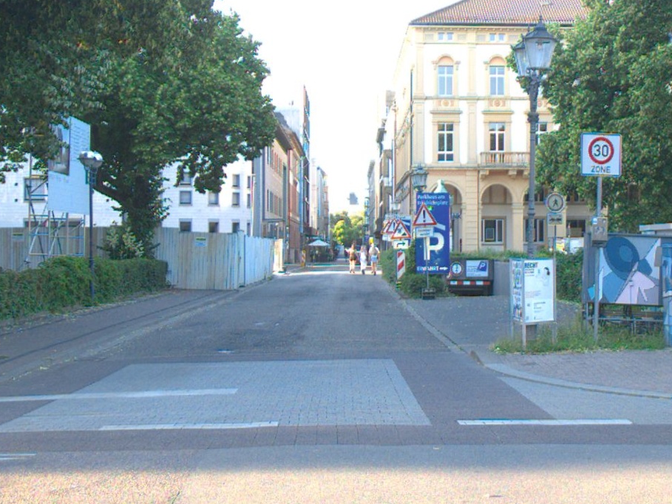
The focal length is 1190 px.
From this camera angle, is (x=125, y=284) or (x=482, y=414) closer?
(x=482, y=414)

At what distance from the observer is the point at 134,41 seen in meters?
17.2

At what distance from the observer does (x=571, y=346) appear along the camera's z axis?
55.1ft

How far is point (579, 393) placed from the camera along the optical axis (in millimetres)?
12236

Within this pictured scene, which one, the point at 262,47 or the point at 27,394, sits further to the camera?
the point at 262,47

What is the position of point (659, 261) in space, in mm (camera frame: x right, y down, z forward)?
(4857, 148, 17715)

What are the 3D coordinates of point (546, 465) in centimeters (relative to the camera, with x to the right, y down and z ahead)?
(141, 137, 797)

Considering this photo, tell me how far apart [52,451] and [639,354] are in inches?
356

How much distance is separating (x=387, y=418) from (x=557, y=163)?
42942 millimetres

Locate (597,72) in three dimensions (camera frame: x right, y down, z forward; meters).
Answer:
(11.66, -7.61, 52.69)

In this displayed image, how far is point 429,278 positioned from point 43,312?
15965 millimetres

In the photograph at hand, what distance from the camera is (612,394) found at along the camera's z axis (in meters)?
12.1

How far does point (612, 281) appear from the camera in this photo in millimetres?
17778

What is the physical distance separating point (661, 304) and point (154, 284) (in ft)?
81.3

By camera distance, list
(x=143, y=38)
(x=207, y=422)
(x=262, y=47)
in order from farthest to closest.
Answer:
(x=262, y=47)
(x=143, y=38)
(x=207, y=422)

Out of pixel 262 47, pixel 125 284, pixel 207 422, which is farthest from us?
pixel 262 47

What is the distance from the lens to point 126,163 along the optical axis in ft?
135

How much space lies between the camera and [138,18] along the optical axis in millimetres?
17074

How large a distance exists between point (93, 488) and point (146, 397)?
5.17 meters

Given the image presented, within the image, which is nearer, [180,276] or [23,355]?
[23,355]

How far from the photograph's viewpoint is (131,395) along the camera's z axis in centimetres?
1264

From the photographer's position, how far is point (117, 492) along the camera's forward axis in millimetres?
7033

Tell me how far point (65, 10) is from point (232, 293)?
25787 millimetres
